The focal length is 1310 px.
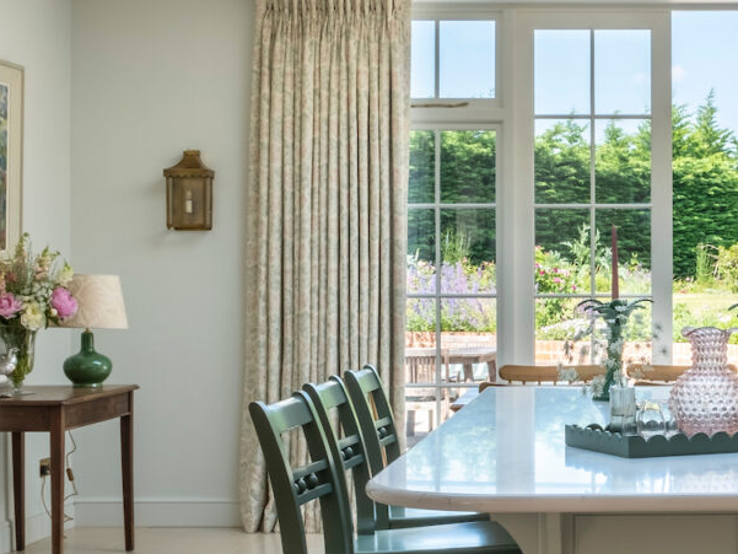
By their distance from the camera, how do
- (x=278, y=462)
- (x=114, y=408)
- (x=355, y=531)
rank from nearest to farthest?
(x=278, y=462), (x=355, y=531), (x=114, y=408)

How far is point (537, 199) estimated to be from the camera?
6.15 metres

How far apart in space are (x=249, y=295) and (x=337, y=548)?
3659mm

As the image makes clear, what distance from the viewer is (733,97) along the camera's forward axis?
6126 mm

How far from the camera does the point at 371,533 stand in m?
2.98

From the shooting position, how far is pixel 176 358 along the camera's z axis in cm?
637

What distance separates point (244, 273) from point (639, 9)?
2.22 meters

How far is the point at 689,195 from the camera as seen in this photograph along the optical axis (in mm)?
6283

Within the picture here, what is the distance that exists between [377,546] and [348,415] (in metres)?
0.59

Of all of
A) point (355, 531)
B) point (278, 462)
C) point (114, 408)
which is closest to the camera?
point (278, 462)

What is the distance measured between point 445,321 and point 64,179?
187cm

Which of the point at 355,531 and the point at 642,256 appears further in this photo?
the point at 642,256

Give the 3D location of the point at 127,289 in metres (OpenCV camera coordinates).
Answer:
(-1.10, 0.06, 6.42)

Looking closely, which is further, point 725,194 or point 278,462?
point 725,194

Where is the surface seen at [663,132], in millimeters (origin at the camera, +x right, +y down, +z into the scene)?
(1381, -685, 6023)

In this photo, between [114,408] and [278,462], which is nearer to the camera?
[278,462]

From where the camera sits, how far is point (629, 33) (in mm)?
6099

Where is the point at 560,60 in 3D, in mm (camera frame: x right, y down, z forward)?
(908, -1022, 6148)

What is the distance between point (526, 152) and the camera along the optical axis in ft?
20.2

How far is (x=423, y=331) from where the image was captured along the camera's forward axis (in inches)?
246

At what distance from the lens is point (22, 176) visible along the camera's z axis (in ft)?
19.7

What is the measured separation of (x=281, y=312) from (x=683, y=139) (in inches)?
82.3

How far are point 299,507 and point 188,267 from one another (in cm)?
400
